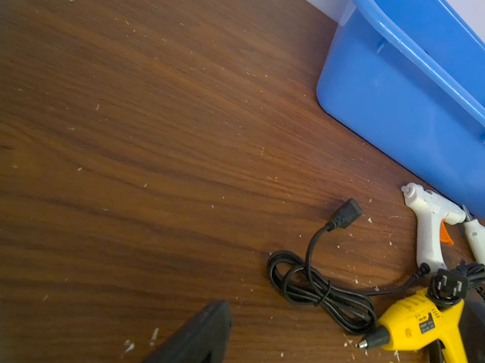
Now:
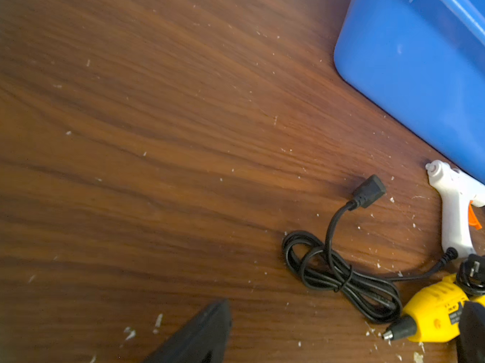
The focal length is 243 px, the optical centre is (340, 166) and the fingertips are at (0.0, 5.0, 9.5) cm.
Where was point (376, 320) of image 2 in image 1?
[353, 331]
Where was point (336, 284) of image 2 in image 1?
[316, 299]
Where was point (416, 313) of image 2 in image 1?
[390, 324]
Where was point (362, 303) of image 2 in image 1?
[340, 316]
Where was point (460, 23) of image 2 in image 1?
[420, 71]
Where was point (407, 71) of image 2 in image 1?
[381, 106]
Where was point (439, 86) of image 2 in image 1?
[409, 119]
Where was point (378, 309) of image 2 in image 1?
[355, 321]
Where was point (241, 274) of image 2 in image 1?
[229, 291]
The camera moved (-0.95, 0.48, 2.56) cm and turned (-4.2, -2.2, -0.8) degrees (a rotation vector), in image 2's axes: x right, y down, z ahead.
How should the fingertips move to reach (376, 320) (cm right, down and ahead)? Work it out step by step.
In image 1: (353, 331)
Lens distortion: small
With the camera's turn undone = (353, 331) rotated by (4.2, 2.2, 0.8) degrees = (359, 307)
Parallax in x = 359 − 376 = -17 px
Pixels from centre = 359 − 340 = 19 px
Depth = (focal length × move right − pixels from centre × move ahead) ÷ parallax = (243 × (-0.95) − 19 × 2.56) ÷ (-17) = (-230.85 − 48.64) ÷ (-17) = -279.49 ÷ (-17) = 16.4 cm
Right of the camera ≈ 2.4 cm
Down from the camera ≈ 9.6 cm
From the fingertips = (right, down, depth) − fingertips = (2.4, 9.6, 16.4) − (0.0, 5.0, 9.5) = (2.4, 4.6, 6.9) cm
Between the fingers? no
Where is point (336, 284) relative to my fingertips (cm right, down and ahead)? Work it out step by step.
In image 1: (316, 299)
Lens distortion: small
With the camera's turn undone = (316, 299) rotated by (4.2, 2.2, 0.8) degrees = (324, 276)
Parallax in x = 324 − 336 = -12 px
Pixels from centre = 324 − 340 = -16 px
Depth = (focal length × move right − pixels from centre × move ahead) ÷ parallax = (243 × (-0.95) − (-16) × 2.56) ÷ (-12) = (-230.85 − (-40.96)) ÷ (-12) = -189.89 ÷ (-12) = 15.8 cm
Right of the camera ≈ -0.2 cm
Down from the camera ≈ 7.1 cm
From the fingertips = (right, down, depth) − fingertips = (-0.2, 7.1, 15.8) − (0.0, 5.0, 9.5) = (-0.2, 2.1, 6.3) cm
Between the fingers? no
